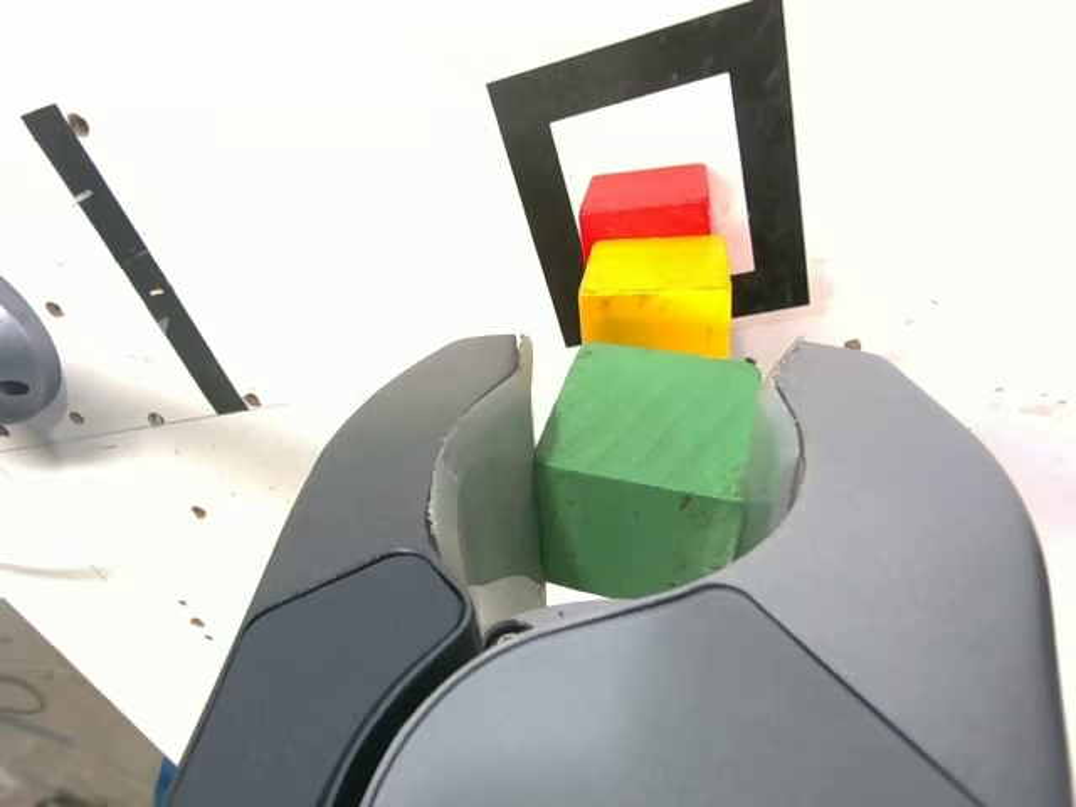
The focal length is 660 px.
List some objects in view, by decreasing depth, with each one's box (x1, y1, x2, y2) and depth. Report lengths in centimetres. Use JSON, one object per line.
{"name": "red block", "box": [580, 165, 711, 262], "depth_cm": 19.9}
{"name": "yellow block", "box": [580, 235, 731, 358], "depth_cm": 17.0}

